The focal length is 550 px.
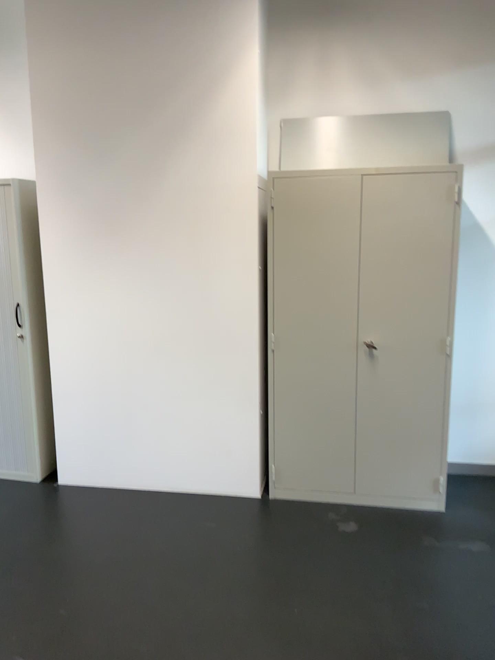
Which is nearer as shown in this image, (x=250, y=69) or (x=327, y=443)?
(x=250, y=69)

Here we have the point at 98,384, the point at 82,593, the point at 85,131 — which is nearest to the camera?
the point at 82,593

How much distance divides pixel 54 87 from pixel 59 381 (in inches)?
67.5

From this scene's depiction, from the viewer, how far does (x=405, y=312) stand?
2953 millimetres

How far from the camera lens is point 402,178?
284cm

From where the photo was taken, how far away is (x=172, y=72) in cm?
297

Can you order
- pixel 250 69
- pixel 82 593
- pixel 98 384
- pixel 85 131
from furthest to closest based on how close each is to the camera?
pixel 98 384
pixel 85 131
pixel 250 69
pixel 82 593

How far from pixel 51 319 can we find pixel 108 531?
1.28m

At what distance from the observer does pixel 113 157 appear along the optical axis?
310 cm

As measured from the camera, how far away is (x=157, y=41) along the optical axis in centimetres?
296

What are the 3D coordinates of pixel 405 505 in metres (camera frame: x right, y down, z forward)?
(0.91, 1.04, 3.14)

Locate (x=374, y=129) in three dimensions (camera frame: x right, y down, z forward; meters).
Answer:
(0.76, -1.16, 3.28)

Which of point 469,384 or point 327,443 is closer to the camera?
point 327,443

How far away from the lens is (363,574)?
2.54 meters

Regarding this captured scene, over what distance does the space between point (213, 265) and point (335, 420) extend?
1.12m

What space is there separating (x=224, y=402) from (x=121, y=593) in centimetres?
118

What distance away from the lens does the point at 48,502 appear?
327cm

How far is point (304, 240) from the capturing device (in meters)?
2.98

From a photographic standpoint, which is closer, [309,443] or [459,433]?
[309,443]

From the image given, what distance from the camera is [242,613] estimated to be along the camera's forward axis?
2.29 metres

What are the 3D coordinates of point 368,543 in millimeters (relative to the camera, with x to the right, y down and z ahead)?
(621, 1125, 2791)

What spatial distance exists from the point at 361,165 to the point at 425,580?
2.24 meters

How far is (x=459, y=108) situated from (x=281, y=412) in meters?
2.06
